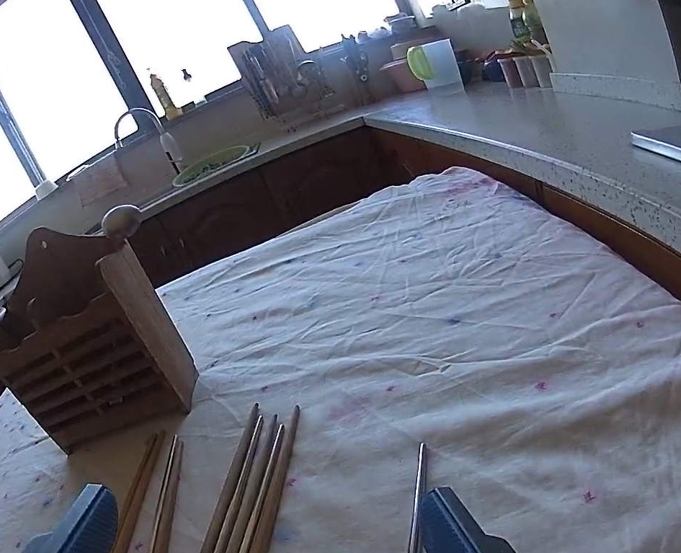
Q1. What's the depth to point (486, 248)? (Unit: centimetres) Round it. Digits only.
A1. 40

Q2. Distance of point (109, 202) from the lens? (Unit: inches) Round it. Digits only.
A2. 71

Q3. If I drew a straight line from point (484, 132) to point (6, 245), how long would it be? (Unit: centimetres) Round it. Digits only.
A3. 221

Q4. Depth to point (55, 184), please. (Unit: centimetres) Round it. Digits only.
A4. 182

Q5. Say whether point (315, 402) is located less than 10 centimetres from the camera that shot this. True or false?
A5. false

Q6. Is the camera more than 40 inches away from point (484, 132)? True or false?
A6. false

